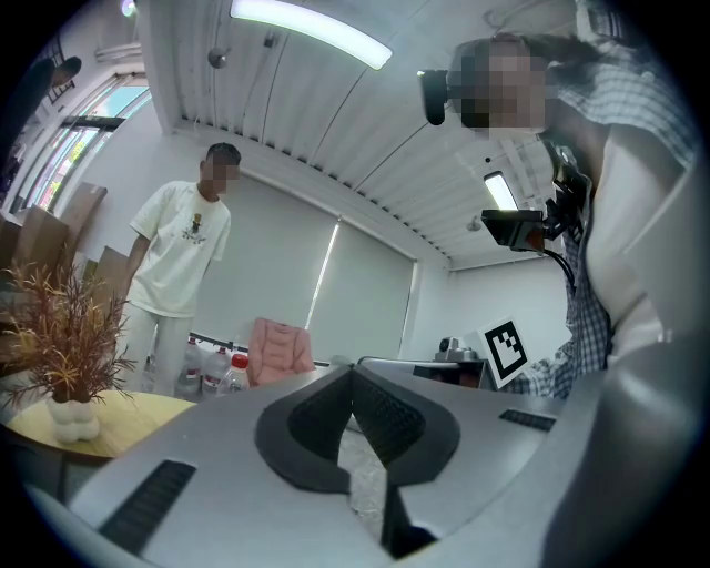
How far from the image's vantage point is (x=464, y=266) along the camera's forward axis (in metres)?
3.20

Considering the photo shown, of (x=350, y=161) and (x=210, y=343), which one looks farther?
(x=350, y=161)

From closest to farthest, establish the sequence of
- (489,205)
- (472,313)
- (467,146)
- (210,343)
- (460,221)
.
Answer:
(467,146) < (210,343) < (489,205) < (460,221) < (472,313)

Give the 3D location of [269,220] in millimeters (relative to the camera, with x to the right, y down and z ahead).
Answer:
(-1090, -834, 1996)

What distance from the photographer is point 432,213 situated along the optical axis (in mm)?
2332

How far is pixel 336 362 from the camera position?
7.075 feet

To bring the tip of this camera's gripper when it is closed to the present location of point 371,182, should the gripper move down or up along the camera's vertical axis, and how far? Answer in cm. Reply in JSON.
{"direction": "up", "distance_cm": 144.0}

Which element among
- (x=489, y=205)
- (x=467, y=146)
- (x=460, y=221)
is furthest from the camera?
(x=460, y=221)

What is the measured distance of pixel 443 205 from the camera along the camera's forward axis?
210.3 centimetres

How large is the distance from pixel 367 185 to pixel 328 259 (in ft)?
3.88

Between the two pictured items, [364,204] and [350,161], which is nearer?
[350,161]

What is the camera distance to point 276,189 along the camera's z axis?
2.07 meters

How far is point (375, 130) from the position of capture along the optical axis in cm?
135.5

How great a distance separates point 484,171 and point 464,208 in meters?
0.66

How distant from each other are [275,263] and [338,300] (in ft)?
3.22

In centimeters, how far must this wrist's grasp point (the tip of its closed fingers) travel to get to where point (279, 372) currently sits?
166.5

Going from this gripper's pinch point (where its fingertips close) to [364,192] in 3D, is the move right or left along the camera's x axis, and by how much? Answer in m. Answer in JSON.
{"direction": "right", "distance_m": 0.174}

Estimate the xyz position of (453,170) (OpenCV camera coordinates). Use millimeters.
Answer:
(1146, -1289, 1521)

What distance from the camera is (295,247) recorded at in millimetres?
2139

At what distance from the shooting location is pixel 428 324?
2949 mm

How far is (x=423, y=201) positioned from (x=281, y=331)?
2.53 m

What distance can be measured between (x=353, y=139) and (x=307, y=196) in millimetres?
996

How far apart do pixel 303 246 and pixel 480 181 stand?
2379mm

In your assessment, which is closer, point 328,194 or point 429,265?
point 328,194

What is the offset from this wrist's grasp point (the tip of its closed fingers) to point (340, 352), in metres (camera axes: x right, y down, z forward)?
(-0.179, 0.919, 2.157)

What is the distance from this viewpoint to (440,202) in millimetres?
2054

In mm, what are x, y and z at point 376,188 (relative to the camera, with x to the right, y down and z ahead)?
(345, -1350, 2164)
